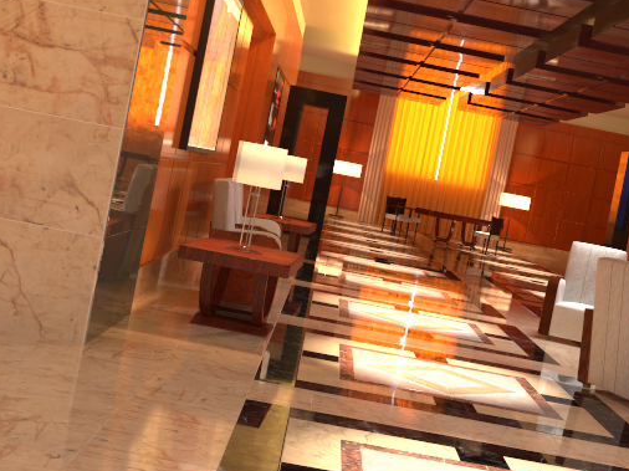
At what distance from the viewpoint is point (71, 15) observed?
5.99 meters

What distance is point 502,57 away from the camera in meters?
16.2

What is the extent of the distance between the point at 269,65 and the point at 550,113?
428 inches

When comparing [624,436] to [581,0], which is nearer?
[624,436]

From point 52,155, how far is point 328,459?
2448 millimetres

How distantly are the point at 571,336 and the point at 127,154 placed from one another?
18.2ft

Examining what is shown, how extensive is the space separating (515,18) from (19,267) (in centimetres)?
774

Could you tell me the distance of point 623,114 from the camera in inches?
1146

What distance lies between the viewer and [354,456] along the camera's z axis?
4751 mm

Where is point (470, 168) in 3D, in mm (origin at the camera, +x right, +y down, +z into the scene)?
(4301, -1850, 30107)

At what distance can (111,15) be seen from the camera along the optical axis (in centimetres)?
599

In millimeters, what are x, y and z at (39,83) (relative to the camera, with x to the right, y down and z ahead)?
(-1476, -817, 6014)

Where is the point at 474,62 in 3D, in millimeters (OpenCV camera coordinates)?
(2498, -2703, 17045)

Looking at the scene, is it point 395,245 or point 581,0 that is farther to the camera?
point 395,245

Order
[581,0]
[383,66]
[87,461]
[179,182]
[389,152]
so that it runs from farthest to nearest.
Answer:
[389,152], [383,66], [581,0], [179,182], [87,461]

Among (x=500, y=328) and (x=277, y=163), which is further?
(x=500, y=328)

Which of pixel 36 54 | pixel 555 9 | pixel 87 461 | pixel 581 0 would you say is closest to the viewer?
pixel 87 461

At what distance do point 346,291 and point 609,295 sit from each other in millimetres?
4204

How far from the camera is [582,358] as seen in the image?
7806 millimetres

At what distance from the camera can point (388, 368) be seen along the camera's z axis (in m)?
7.14

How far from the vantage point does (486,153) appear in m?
30.1

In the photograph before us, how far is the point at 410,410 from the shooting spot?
5.93 m

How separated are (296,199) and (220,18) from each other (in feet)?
70.2
